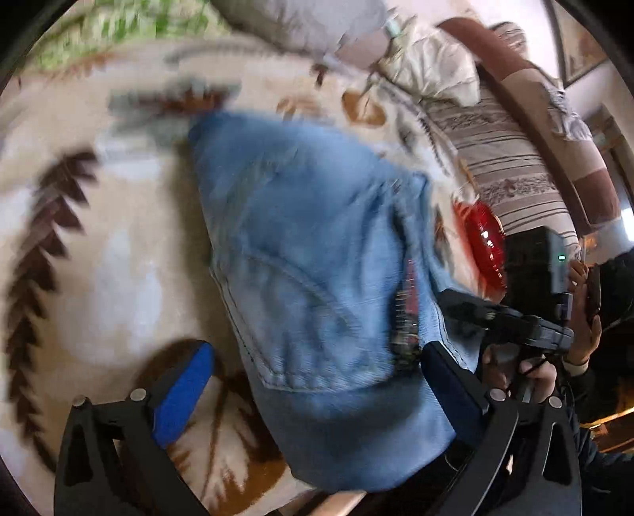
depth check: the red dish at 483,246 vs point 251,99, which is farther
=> red dish at 483,246
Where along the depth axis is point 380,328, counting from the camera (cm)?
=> 10.5
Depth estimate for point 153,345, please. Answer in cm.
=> 10.2
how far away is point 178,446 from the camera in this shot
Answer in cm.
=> 8.9
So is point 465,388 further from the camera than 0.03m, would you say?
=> yes
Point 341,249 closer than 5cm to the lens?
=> no
